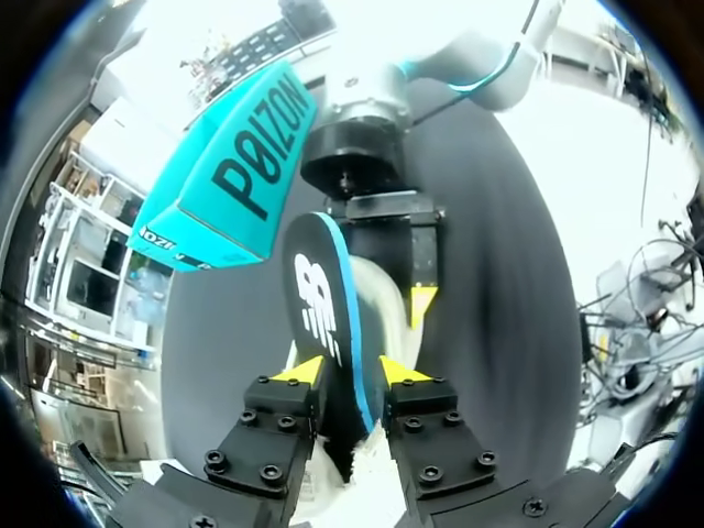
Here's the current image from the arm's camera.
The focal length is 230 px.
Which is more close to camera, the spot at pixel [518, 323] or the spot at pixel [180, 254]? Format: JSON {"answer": "spot at pixel [518, 323]"}
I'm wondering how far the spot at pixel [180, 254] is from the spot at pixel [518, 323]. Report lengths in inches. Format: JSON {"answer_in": 18.1}
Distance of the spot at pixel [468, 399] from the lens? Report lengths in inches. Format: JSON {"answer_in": 6.5}
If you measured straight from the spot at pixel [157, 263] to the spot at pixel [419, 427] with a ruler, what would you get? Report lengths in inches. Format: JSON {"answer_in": 106.7}
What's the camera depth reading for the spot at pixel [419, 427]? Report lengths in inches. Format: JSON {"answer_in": 2.3}
